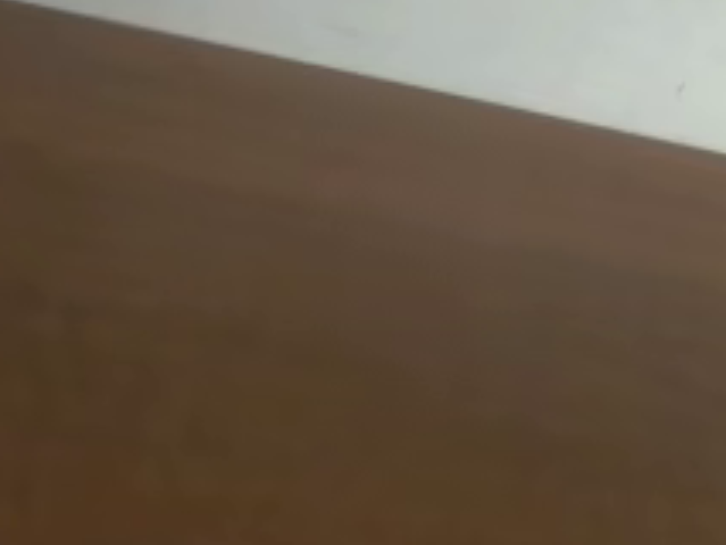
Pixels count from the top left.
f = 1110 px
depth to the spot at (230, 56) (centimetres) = 61
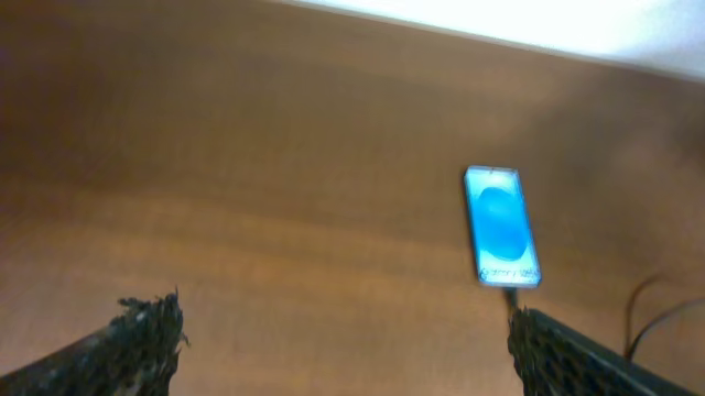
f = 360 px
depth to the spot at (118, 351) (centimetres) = 8
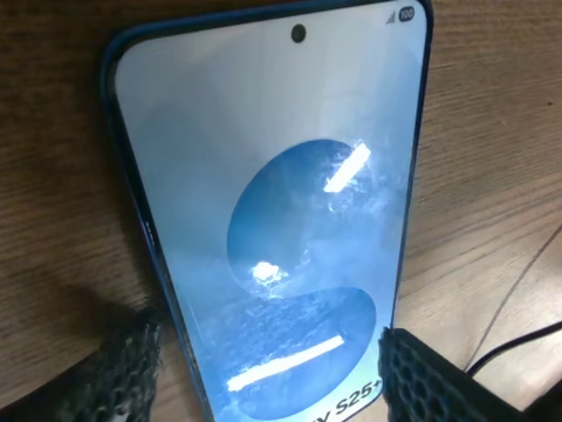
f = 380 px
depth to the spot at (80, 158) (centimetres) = 7
